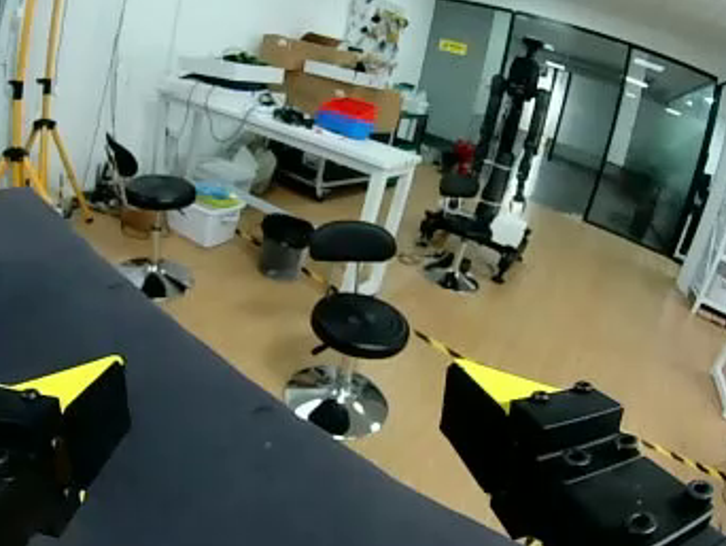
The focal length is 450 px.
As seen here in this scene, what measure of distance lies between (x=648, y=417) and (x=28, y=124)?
140.76 inches

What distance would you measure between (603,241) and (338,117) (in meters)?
3.91

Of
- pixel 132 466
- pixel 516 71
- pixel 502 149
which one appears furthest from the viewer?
pixel 502 149

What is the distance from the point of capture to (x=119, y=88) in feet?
7.33

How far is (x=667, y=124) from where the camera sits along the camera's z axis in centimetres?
431.7

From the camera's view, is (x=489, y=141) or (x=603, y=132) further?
(x=603, y=132)

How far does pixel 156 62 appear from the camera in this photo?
7.784ft

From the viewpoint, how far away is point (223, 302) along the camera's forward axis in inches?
76.49

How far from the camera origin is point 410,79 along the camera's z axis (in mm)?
5523

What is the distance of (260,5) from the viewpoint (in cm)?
288.6

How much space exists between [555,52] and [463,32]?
125.3cm

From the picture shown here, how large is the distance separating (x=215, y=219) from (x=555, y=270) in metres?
2.62

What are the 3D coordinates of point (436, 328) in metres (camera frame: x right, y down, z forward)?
(0.376, 0.284, 2.260)

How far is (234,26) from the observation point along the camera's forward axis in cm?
278.3

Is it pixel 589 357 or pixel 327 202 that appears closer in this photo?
pixel 589 357

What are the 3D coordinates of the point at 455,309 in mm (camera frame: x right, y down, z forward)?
(520, 208, 2479)

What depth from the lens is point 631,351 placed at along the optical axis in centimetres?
245.2

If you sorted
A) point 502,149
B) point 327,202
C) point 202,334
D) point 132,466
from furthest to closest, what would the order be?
1. point 327,202
2. point 502,149
3. point 202,334
4. point 132,466

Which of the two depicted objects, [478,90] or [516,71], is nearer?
[516,71]

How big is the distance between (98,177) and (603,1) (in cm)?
534.8

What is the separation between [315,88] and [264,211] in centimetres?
102.9

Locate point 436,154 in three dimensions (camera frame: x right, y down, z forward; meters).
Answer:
(0.958, -1.482, 5.517)

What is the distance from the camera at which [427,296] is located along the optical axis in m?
2.54
